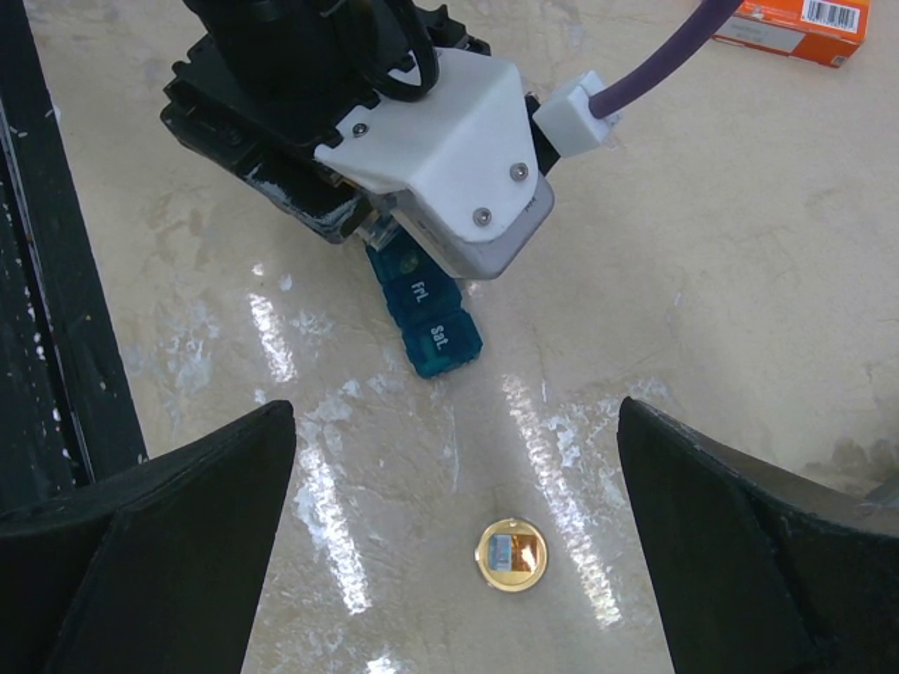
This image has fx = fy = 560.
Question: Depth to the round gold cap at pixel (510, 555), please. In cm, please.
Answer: about 28.8 centimetres

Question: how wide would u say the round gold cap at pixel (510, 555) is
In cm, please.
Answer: about 3.7 centimetres

